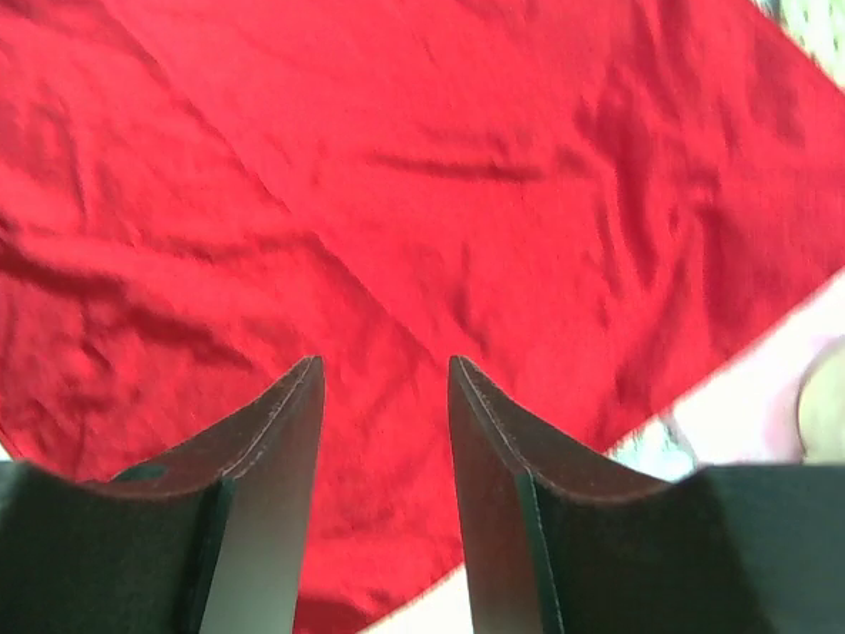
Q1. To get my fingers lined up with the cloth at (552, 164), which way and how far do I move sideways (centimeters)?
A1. Right 8.5 centimeters

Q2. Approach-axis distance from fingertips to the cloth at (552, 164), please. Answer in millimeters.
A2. About 159 millimeters

